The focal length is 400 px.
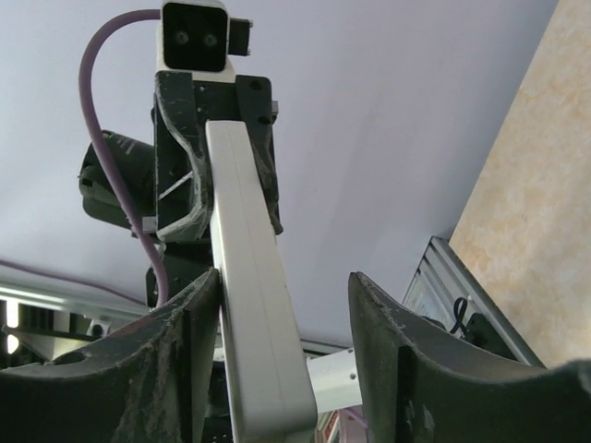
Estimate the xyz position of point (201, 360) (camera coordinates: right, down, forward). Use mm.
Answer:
(-25, 37, 105)

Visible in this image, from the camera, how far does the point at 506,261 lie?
532 mm

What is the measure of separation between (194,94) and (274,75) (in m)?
0.40

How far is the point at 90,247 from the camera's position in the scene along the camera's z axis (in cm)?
74.3

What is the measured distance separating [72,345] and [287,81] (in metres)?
0.56

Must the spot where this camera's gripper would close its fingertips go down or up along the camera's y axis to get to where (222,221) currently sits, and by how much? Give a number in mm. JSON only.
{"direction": "up", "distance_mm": 21}

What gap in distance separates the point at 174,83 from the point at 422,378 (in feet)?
0.71

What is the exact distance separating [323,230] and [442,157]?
9.52 inches

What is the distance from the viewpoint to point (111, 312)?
2.539 feet

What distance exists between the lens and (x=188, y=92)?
23.1 cm

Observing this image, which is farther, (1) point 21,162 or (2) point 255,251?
(1) point 21,162

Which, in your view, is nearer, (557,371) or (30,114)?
(557,371)

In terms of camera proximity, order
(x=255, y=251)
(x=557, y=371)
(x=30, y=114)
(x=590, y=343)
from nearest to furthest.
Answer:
(x=557, y=371) → (x=255, y=251) → (x=590, y=343) → (x=30, y=114)

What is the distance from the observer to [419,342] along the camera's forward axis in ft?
0.27

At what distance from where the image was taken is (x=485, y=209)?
1.980 ft

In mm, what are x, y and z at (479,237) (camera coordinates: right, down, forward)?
(279, 25, 602)

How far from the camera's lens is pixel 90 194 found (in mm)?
308

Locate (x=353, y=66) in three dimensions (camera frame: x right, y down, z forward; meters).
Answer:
(0.089, -0.237, 0.613)

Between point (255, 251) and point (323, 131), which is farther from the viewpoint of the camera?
point (323, 131)

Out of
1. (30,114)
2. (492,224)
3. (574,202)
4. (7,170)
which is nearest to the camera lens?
(574,202)

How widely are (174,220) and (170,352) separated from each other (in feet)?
0.47

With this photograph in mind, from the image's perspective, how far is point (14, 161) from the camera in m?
0.67

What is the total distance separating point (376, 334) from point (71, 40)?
0.67 meters

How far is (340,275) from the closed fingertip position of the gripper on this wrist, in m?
0.64

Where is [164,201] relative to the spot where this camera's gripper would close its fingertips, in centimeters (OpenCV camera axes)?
(-6.8, -3.2, 7.1)

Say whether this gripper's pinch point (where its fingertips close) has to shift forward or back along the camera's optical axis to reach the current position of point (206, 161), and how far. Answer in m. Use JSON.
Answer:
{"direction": "forward", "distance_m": 0.021}

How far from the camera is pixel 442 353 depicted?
0.08 m
